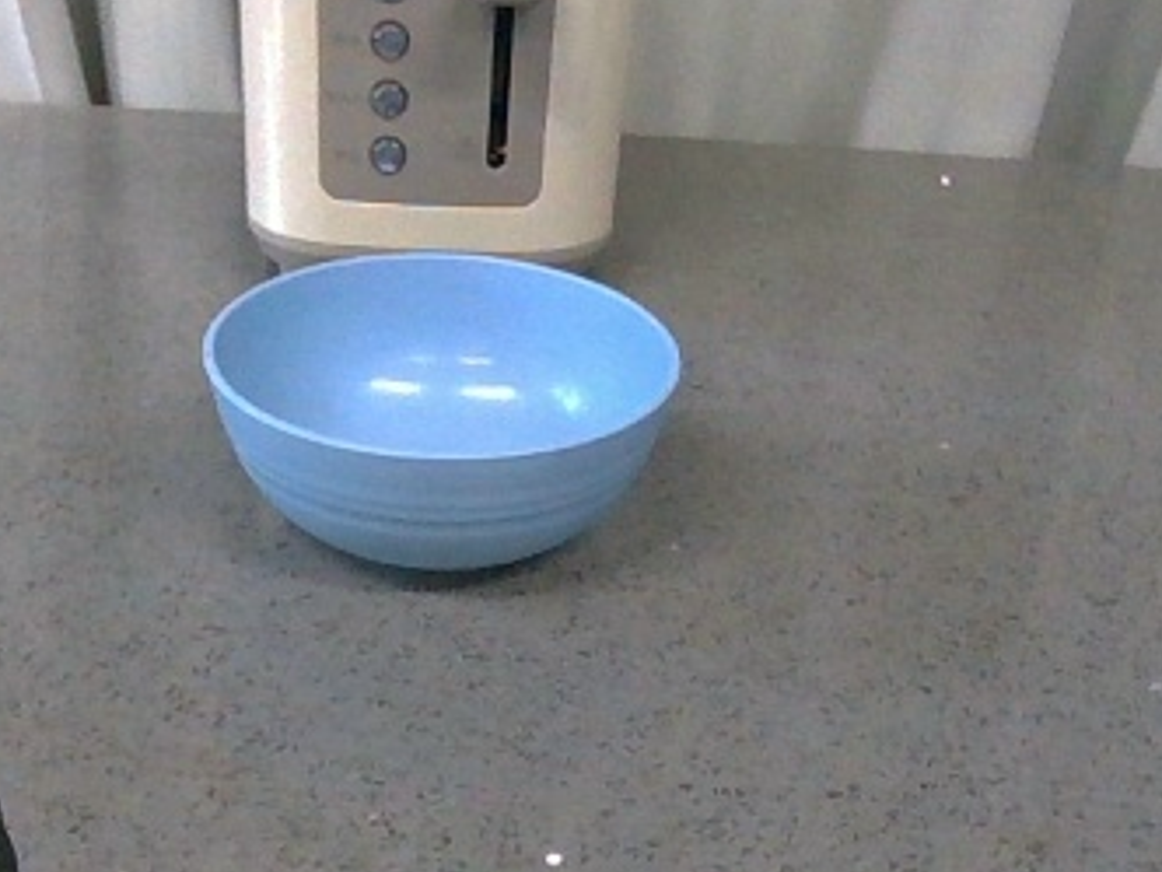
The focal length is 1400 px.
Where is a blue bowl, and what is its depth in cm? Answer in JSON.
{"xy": [442, 411], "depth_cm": 45.6}
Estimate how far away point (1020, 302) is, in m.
0.60
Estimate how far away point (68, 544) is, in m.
0.41
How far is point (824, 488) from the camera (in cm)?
45.2
